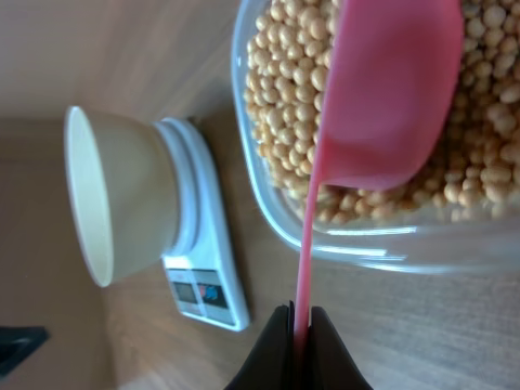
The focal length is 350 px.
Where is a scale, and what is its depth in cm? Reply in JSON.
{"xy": [199, 260], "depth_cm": 34.4}
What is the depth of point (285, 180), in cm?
14.8
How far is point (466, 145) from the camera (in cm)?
11.8
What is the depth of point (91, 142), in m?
0.267
